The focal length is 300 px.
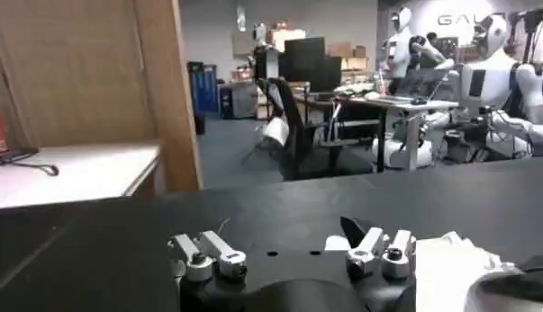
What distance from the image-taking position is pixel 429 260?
345 millimetres

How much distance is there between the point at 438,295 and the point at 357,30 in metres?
6.829

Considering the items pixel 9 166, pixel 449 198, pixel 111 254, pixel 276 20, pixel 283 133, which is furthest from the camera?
pixel 276 20

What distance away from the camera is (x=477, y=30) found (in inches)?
70.62

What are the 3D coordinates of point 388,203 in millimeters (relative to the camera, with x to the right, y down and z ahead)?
(202, 82, 512)

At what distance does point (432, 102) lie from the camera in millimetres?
1690

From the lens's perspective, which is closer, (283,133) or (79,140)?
(79,140)

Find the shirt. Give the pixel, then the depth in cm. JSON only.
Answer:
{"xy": [447, 267], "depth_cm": 33.0}

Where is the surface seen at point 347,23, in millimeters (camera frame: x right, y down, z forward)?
(1604, -2808, 6239)

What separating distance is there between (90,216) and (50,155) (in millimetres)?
709

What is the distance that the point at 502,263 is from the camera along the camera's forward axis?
1.123 ft

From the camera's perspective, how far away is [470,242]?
1.211 feet

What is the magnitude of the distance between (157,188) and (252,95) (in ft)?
17.638

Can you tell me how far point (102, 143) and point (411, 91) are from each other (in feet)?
5.927

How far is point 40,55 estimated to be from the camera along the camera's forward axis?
1.176 m

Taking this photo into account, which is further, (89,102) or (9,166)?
(89,102)

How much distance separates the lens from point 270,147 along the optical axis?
4088 millimetres

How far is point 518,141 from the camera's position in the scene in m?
1.779
